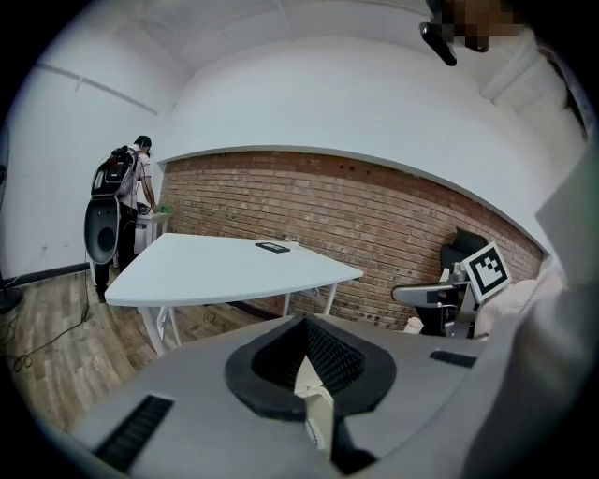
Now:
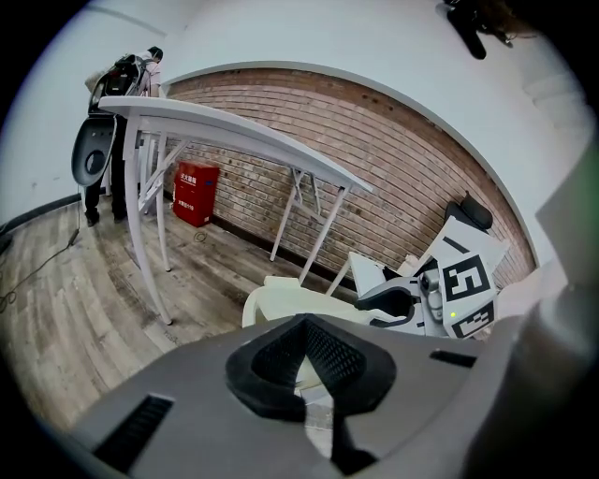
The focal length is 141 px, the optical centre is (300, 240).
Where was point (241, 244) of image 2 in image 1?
[249, 320]
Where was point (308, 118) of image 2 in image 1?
[294, 198]
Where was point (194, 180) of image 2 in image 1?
hidden
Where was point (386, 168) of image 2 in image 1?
[374, 232]
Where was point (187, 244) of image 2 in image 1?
[199, 327]
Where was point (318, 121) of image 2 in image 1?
[304, 200]
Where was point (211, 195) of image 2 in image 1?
hidden
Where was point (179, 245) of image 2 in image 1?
[191, 328]
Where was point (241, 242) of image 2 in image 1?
[249, 318]
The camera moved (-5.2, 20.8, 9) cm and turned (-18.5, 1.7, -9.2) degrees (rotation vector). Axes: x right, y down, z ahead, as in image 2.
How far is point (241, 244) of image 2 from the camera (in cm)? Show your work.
Match in image 1: (249, 320)
Lens distortion: too large to triangulate
Depth by eye ≈ 114.6 cm
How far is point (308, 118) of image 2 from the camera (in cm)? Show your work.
Match in image 1: (294, 198)
Lens distortion: too large to triangulate
Depth by eye ≈ 78.5 cm
